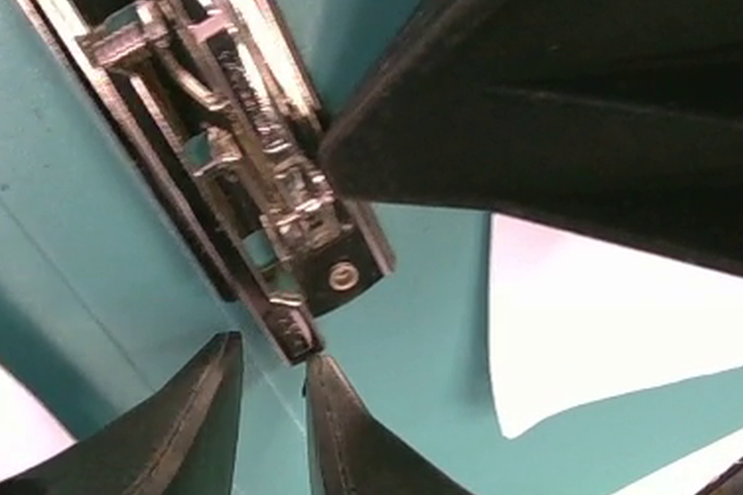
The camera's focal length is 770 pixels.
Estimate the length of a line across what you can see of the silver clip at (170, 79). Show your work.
Actual size ≈ 3.1 cm
Edge pixels: (109, 121), (273, 9)
Size in the image = √((273 − 109)² + (121 − 9)²) = 199 px
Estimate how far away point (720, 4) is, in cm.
8.4
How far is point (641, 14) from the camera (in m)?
0.089
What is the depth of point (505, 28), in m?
0.096
